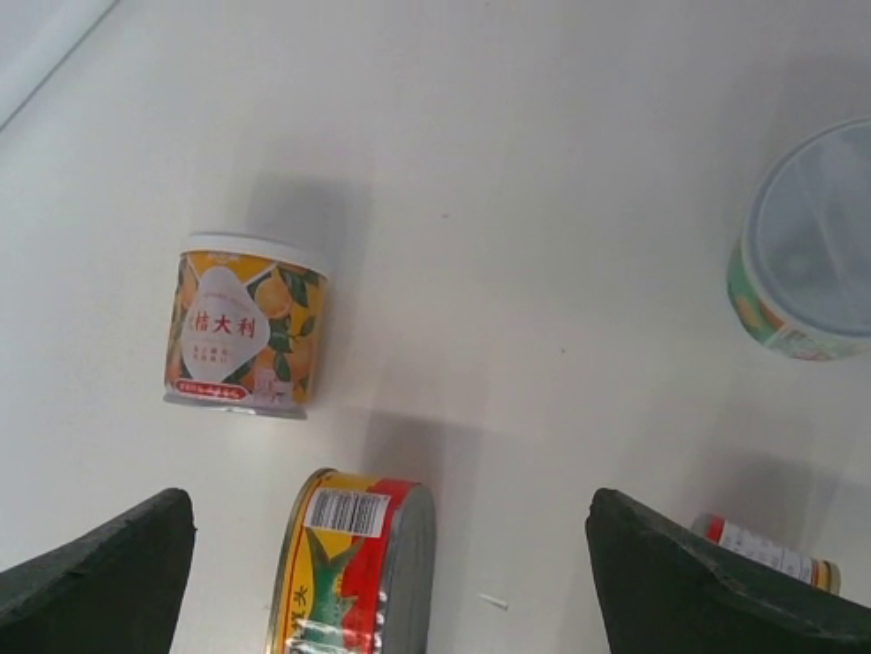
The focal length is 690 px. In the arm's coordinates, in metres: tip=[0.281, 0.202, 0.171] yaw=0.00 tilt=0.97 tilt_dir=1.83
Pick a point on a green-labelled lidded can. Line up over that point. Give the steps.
Green-labelled lidded can: at (850, 228)
Going straight down, the gripper lands at: (518, 474)
Offset right in the picture ≈ 0.113 m
Offset up in the picture ≈ 0.079 m
Picture right, in the arm's axes = (cos(yaw), sin(yaw)) = (cos(0.00), sin(0.00)) = (1.000, 0.000)
Picture up, in the arm's axes = (-sin(yaw), cos(yaw)) = (0.000, 1.000)
Move = offset right · picture right + offset up · picture up = 0.113 · (1.000, 0.000) + 0.079 · (0.000, 1.000) = (0.113, 0.079) m
Goal = tip + move = (0.281, 0.202) + (0.113, 0.079) = (0.394, 0.281) m
Distance to move = √(0.113² + 0.079²) = 0.138 m
Lined up before moving (within 0.02 m)? 0.138 ≥ 0.02, so no
